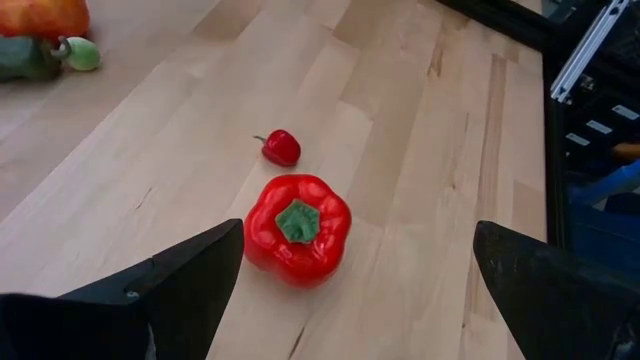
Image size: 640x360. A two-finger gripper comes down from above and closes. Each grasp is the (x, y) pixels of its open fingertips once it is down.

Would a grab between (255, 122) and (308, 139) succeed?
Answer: No

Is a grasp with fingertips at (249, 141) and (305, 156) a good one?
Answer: Yes

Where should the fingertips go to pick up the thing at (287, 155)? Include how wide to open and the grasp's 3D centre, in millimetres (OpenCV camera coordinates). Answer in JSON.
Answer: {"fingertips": [[245, 162], [310, 141]], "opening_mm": 71, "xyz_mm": [-43, -32, 317]}

